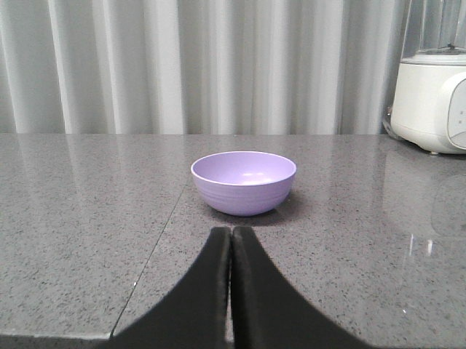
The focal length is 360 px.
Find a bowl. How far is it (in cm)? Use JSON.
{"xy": [240, 172], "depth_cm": 51.8}
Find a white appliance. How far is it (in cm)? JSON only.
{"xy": [429, 103], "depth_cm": 65.6}
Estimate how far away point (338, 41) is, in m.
0.806
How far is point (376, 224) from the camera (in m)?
0.433
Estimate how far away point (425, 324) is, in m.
0.279
